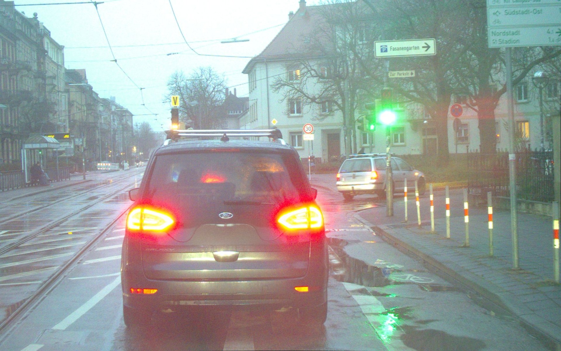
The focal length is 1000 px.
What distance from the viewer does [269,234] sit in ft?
26.7

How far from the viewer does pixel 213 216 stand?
804cm

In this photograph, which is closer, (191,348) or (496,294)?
(191,348)

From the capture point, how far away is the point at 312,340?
805 cm

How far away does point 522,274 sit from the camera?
476 inches

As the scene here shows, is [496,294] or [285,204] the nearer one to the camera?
[285,204]

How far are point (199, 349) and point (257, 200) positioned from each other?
50.2 inches

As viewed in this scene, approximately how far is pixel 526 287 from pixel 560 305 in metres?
0.88

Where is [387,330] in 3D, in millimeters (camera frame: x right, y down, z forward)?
(974, 1411, 8994)

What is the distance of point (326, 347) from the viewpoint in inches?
320

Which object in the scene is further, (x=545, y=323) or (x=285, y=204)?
(x=545, y=323)

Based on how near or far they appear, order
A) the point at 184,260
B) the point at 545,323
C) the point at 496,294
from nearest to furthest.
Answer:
1. the point at 184,260
2. the point at 545,323
3. the point at 496,294

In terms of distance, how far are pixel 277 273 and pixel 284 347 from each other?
0.59 m

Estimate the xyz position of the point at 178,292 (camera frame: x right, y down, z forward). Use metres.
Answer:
(-0.80, 0.96, 8.02)

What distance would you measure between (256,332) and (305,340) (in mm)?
409

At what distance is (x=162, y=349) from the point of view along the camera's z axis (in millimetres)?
7994

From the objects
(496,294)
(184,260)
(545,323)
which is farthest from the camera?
(496,294)

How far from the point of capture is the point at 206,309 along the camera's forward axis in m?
8.01

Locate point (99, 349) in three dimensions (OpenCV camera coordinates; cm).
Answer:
(-144, 142, 803)

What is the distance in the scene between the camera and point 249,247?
317 inches

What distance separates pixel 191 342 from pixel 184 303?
317mm

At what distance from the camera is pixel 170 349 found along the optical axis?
26.2 ft

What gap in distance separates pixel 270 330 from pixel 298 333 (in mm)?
225
